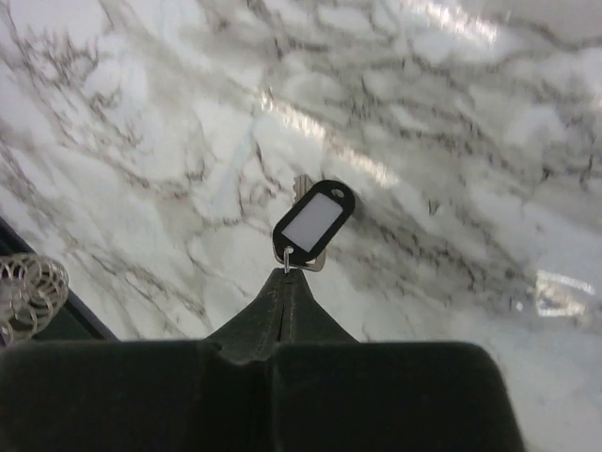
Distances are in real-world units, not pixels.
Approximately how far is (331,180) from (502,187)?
0.073m

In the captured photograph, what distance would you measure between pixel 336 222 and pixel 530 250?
0.078 metres

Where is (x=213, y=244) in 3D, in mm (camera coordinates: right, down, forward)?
(-56, 10, 232)

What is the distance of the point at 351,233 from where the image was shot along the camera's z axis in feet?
0.597

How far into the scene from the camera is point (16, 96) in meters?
0.288

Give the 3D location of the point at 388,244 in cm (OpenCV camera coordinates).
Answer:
(4.0, 0.8, 17.4)

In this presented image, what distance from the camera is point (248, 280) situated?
0.228 metres

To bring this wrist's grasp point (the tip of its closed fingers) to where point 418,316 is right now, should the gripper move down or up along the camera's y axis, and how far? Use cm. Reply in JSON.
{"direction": "down", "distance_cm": 2.4}

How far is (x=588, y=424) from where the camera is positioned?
156mm

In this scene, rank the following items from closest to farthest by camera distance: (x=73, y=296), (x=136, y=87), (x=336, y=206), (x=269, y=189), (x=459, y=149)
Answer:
(x=459, y=149) < (x=336, y=206) < (x=269, y=189) < (x=136, y=87) < (x=73, y=296)

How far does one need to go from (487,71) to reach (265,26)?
0.098 m

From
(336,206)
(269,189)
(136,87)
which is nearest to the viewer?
(336,206)

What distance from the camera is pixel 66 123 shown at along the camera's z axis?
0.268 metres

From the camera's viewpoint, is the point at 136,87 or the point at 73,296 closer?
the point at 136,87

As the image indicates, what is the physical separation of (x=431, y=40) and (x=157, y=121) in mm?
160

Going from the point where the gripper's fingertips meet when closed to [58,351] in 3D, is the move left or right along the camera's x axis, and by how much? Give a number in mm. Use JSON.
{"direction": "left", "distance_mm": 17}

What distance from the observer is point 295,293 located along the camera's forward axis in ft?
0.371

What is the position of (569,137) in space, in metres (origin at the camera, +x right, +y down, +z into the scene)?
(0.093, -0.031, 0.127)

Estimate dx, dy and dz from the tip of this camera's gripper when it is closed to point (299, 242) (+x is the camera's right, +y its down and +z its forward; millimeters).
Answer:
(4, -14, 5)

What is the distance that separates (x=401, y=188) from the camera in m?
0.163

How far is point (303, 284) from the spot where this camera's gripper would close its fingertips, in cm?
2.7

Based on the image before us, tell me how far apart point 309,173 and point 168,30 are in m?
0.110

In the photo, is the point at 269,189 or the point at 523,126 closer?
the point at 523,126

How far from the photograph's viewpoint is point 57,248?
0.337 m

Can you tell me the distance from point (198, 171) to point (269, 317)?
0.481 ft

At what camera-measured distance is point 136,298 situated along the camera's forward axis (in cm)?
29.8

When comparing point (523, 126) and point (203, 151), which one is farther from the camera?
point (203, 151)
